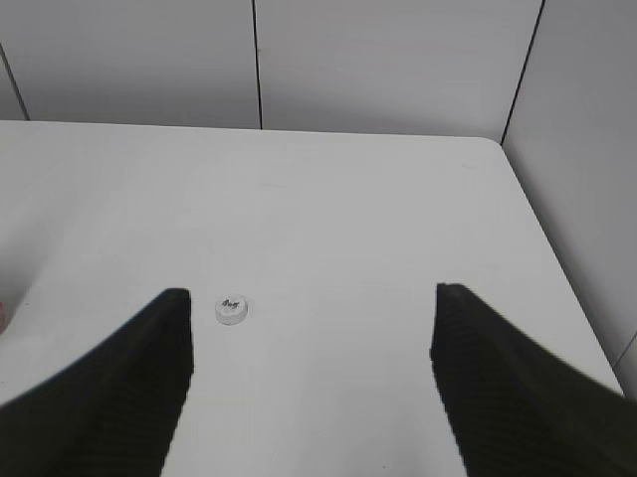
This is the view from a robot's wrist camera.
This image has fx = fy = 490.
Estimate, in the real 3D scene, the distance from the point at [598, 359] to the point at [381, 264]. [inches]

roughly 8 inches

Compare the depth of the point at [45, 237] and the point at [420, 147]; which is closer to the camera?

the point at [45, 237]

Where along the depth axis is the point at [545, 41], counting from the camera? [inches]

roughly 26 inches

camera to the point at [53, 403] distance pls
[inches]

roughly 3 inches

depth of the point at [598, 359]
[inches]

roughly 17 inches

